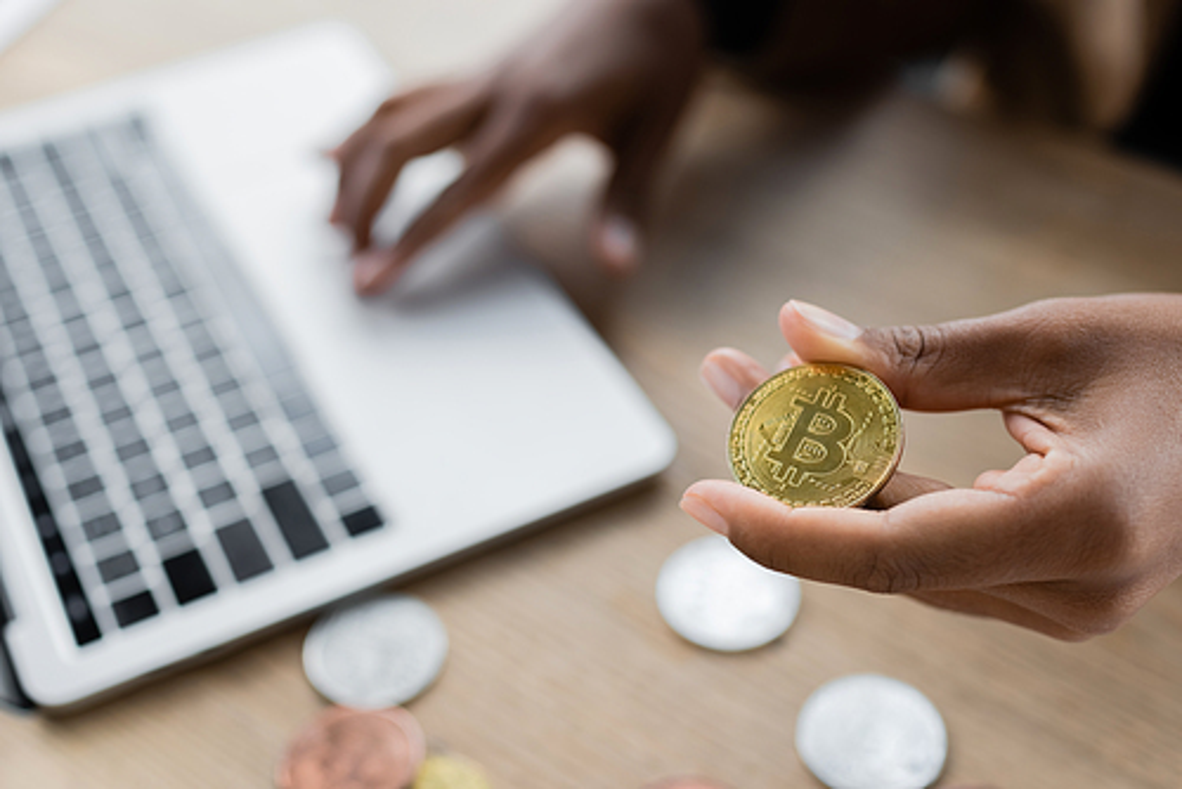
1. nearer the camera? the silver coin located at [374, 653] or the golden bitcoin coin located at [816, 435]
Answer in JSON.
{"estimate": "golden bitcoin coin"}
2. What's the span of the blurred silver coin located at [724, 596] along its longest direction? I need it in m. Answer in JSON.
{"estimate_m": 0.040}
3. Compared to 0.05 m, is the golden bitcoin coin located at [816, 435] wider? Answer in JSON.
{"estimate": false}
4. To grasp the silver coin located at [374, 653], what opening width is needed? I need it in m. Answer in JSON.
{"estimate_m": 0.040}
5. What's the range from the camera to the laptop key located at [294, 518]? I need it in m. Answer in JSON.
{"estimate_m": 0.417}
